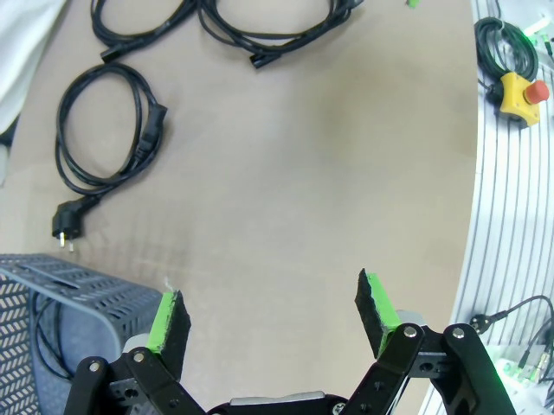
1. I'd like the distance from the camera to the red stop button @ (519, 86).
around 15.6in
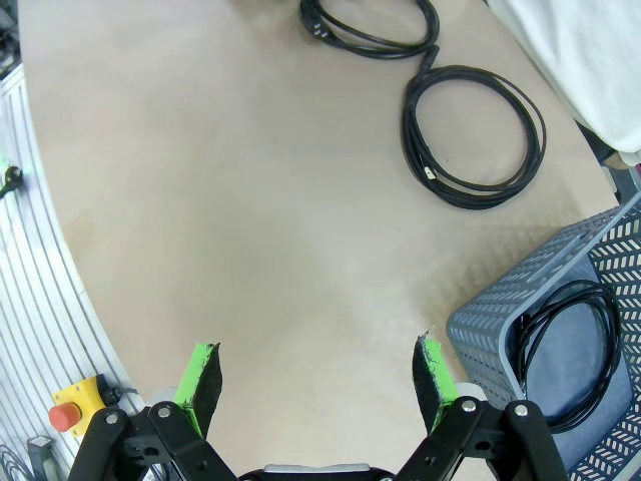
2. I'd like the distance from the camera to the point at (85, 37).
around 13.8in
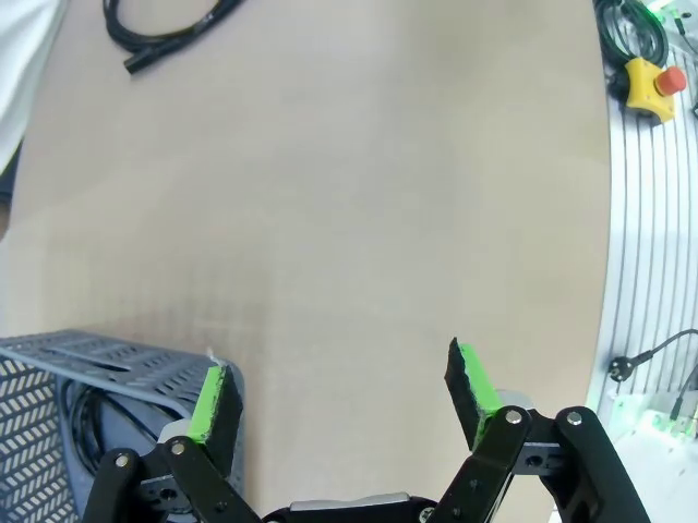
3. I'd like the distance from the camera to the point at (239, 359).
around 12.2in
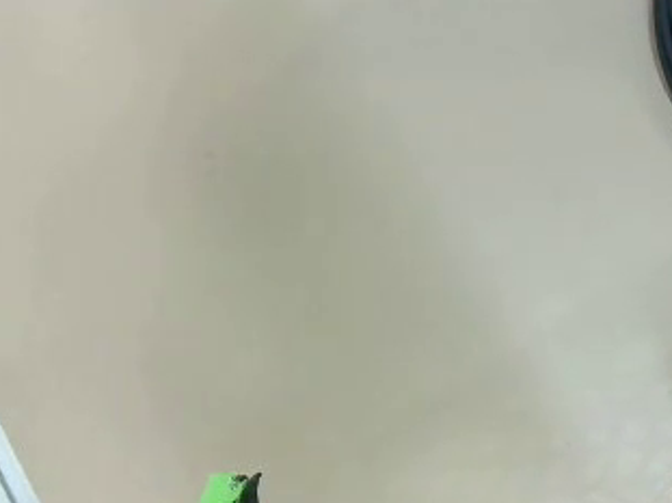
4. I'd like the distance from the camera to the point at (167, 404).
around 13.6in
